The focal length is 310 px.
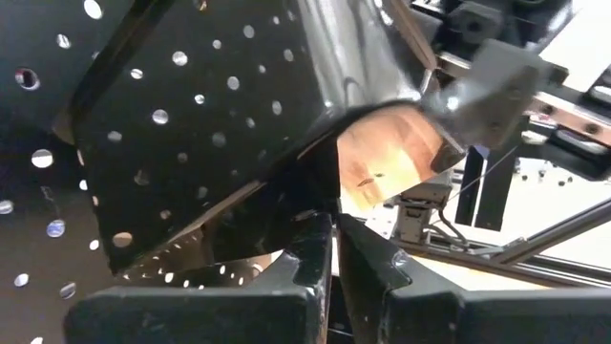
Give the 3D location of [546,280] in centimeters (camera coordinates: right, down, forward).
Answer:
(40.0, 17.7, 51.2)

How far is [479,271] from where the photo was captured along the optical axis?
52.8cm

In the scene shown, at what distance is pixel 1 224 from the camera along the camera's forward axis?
0.346 ft

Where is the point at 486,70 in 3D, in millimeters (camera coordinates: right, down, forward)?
(88, -52, 152)

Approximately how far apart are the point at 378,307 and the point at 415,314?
0.02 metres

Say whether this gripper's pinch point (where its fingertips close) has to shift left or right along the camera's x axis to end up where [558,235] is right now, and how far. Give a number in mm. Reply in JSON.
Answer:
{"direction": "right", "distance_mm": 389}

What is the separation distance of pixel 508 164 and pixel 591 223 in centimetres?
60.6

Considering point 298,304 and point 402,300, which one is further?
point 402,300

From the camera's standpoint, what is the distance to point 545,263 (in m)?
0.54

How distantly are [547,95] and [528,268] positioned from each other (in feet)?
1.58

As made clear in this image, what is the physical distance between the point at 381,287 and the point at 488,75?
0.445 feet

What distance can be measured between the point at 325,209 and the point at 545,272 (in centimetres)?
57.9

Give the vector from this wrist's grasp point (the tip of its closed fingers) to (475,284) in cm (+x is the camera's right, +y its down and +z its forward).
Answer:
(25.9, 15.6, 38.2)

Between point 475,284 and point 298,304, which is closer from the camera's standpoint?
point 298,304

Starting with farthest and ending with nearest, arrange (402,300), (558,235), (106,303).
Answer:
(558,235) > (402,300) > (106,303)

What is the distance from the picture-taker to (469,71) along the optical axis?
157mm

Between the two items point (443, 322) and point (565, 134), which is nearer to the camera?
point (443, 322)

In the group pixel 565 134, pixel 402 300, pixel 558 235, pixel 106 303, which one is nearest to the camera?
pixel 106 303

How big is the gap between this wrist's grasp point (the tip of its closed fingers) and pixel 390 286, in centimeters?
5.0

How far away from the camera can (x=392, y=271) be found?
6.5 cm

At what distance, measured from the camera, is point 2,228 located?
0.347 ft

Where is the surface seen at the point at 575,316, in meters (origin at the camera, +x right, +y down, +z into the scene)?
(0.030, 0.016, 0.035)

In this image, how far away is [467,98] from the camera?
157mm

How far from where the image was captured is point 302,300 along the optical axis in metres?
0.04

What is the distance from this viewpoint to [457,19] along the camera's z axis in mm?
175

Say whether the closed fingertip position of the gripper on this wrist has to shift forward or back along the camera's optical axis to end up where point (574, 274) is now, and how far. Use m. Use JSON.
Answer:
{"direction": "forward", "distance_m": 0.400}

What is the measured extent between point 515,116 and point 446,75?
0.05 meters
